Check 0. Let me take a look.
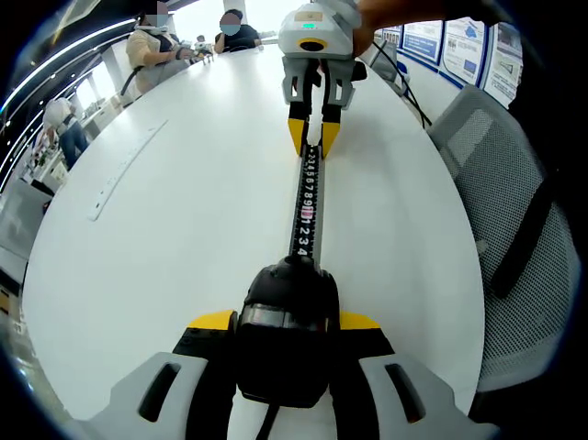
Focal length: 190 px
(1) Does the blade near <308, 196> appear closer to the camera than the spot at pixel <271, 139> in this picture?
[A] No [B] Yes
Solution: [B] Yes
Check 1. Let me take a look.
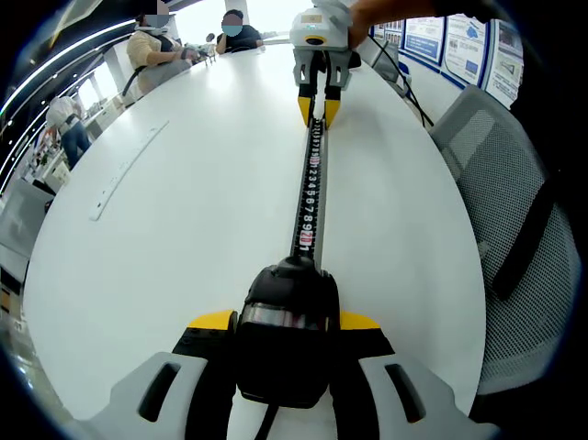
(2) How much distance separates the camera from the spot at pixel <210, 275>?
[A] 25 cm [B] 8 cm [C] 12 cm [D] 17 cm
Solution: [D] 17 cm
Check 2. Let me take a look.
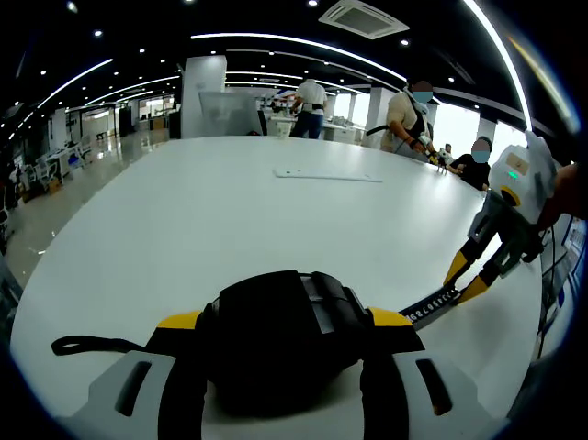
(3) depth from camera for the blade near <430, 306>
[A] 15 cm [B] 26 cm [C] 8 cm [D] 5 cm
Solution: [A] 15 cm
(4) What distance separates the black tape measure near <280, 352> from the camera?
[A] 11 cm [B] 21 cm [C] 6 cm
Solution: [C] 6 cm
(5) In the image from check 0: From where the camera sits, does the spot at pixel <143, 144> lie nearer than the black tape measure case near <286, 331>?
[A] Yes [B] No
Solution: [B] No
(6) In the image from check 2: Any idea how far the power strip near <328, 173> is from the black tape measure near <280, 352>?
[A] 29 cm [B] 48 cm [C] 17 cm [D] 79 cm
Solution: [B] 48 cm
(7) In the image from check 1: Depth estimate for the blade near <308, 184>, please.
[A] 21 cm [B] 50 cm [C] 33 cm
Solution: [A] 21 cm
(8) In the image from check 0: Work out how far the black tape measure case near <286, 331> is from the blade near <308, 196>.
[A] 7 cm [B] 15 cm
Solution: [B] 15 cm
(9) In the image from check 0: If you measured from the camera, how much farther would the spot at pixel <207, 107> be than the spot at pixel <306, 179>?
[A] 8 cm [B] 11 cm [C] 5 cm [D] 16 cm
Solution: [D] 16 cm
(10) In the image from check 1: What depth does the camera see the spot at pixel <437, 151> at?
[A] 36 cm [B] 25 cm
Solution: [B] 25 cm
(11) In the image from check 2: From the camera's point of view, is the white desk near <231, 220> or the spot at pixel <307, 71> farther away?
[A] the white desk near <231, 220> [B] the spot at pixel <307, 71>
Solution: [B] the spot at pixel <307, 71>
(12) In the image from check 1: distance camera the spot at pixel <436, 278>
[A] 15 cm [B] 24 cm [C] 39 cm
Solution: [A] 15 cm
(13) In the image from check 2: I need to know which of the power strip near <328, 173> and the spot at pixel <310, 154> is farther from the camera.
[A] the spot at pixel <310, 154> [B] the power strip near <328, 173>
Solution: [A] the spot at pixel <310, 154>
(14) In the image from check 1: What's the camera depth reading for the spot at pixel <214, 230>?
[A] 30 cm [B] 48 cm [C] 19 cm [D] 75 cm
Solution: [C] 19 cm
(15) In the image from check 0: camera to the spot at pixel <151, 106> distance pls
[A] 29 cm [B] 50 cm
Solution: [B] 50 cm
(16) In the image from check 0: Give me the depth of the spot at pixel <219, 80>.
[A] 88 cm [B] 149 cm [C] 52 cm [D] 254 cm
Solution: [C] 52 cm
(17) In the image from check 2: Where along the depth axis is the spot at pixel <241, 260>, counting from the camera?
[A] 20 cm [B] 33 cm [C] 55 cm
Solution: [A] 20 cm
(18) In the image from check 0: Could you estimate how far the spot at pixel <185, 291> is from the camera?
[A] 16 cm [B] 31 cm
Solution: [A] 16 cm
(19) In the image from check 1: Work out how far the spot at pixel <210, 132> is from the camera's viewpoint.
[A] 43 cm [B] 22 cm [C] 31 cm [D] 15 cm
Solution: [C] 31 cm
